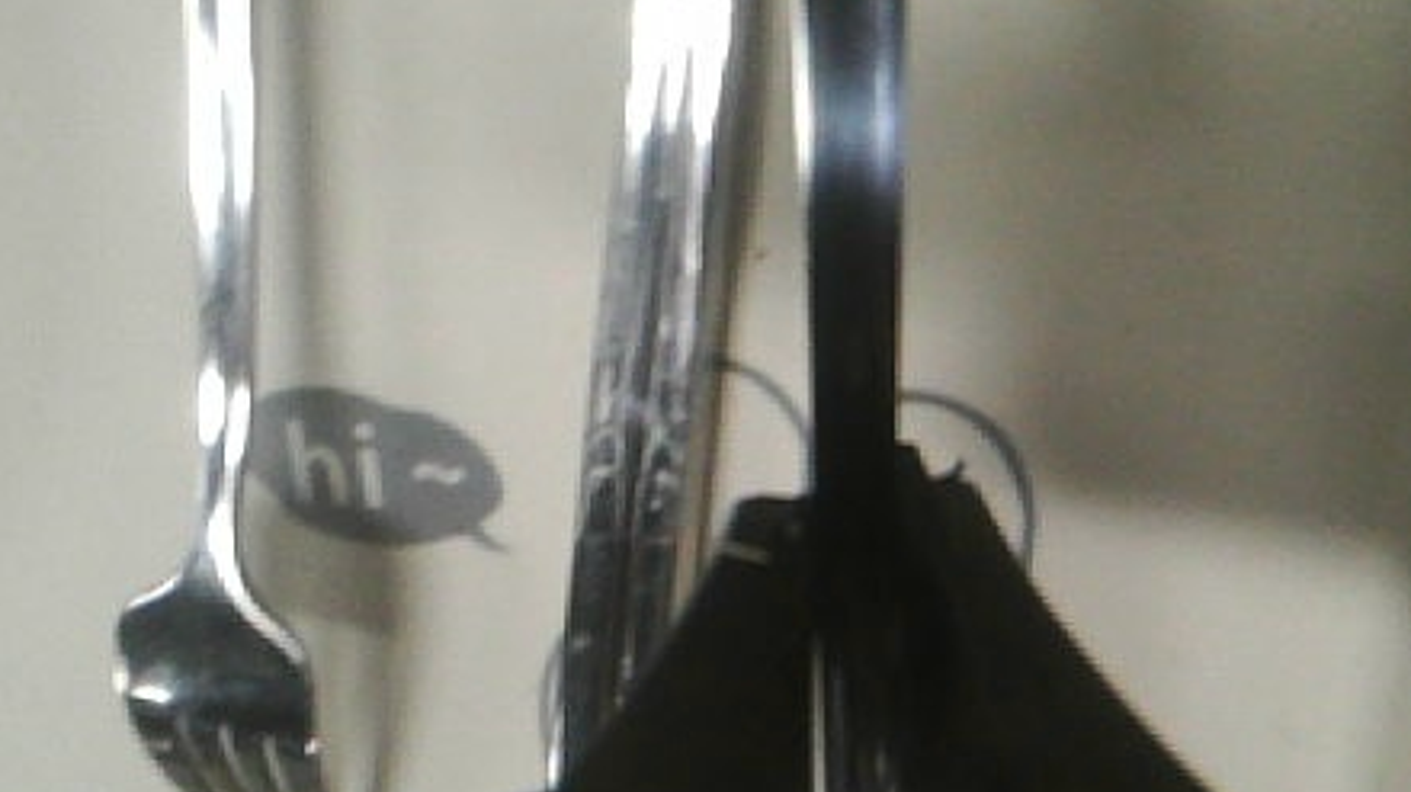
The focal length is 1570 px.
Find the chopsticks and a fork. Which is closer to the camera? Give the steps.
Chopsticks: at (681, 88), depth ~ 15.3 cm
Fork: at (222, 254), depth ~ 17.3 cm
Depths: 15.3 < 17.3
Closer to the camera: chopsticks
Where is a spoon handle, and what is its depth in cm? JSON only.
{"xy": [854, 88], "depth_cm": 9.8}
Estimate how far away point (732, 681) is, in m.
0.086
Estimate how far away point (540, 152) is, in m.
0.160
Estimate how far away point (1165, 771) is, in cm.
7.7
